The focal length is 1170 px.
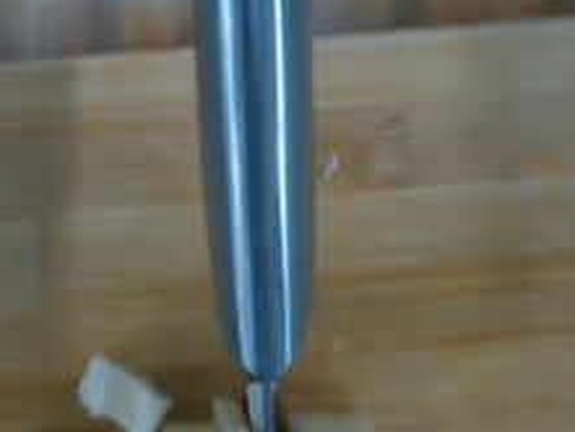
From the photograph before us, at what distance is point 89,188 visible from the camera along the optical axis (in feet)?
0.962

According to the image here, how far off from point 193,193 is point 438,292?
0.067m

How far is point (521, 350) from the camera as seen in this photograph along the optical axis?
11.83 inches

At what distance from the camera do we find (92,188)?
0.962 ft

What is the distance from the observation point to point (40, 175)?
11.51 inches

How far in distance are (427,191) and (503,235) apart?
0.073 ft

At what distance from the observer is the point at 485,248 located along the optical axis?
0.298 meters

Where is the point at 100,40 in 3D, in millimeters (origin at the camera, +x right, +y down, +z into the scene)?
(-49, -46, 306)

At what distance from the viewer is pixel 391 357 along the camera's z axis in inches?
11.80

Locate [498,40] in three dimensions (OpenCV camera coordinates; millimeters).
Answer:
(53, -44, 293)

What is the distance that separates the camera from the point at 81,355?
0.297 meters

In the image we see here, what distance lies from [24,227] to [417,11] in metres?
0.116

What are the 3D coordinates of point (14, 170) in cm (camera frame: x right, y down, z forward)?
(-6.8, -1.1, 29.2)

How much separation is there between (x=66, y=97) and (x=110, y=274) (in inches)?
1.79

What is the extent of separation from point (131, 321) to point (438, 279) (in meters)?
0.078

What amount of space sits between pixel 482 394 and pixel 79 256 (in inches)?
4.25

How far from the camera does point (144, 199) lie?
0.294 metres

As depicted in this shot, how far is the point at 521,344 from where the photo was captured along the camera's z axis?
30.0cm
